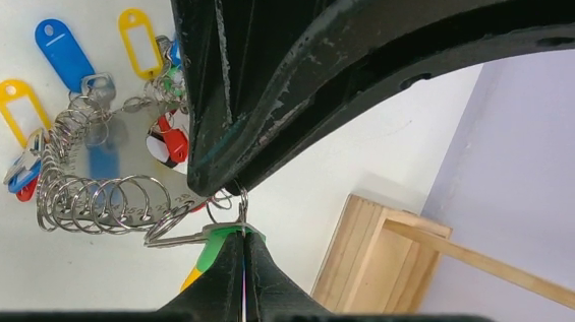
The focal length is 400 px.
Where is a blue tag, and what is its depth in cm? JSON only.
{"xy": [54, 39], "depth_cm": 24.4}
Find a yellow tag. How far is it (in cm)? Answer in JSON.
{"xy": [135, 28], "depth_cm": 27.5}
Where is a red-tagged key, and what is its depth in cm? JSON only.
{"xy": [176, 142], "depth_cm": 29.4}
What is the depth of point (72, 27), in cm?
25.0
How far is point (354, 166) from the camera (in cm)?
49.1
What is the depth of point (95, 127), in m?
0.273
